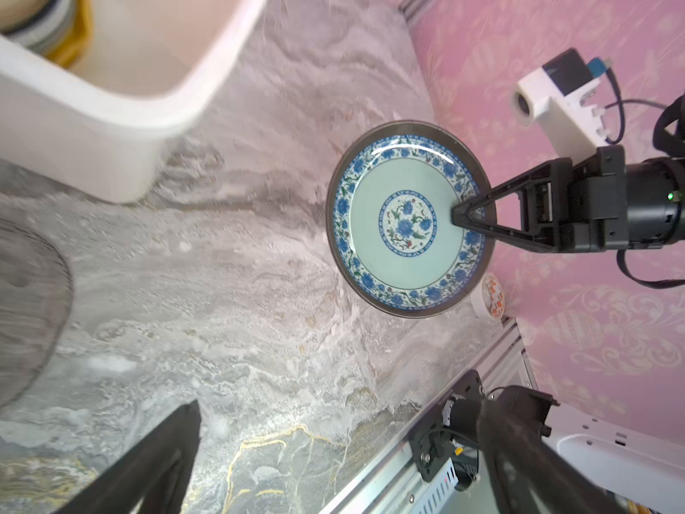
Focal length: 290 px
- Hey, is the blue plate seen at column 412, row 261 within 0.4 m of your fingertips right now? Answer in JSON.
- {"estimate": true}
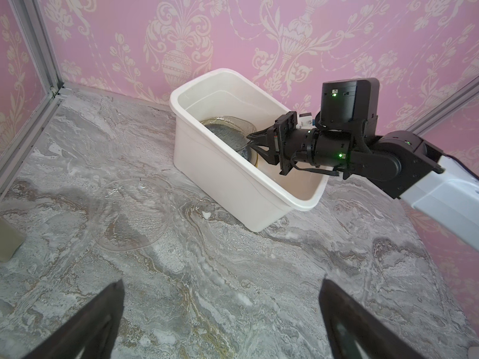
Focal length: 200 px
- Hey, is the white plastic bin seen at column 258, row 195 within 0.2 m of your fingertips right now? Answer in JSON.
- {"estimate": false}
